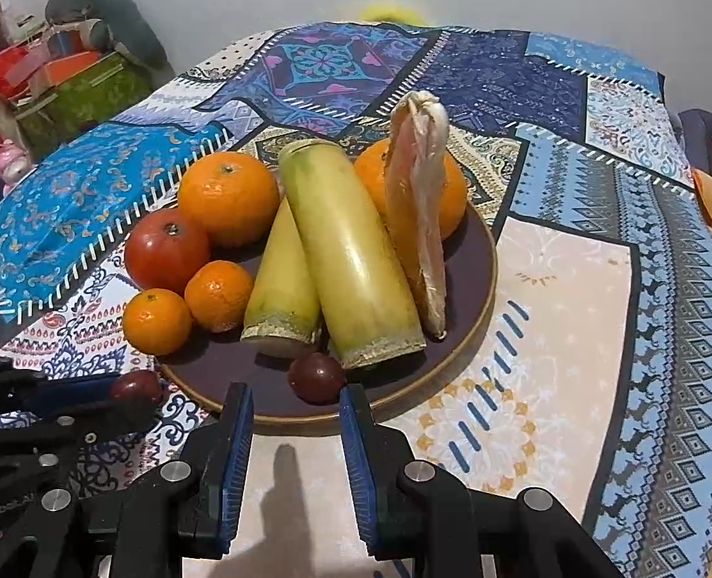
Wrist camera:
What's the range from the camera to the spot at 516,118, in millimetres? 330 millimetres
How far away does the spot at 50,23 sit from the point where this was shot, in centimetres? 101.7 centimetres
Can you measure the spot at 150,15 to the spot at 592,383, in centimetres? 170.4 centimetres
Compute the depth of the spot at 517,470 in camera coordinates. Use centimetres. 14.2 centimetres
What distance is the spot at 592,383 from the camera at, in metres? 0.161 metres
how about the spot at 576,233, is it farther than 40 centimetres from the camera No
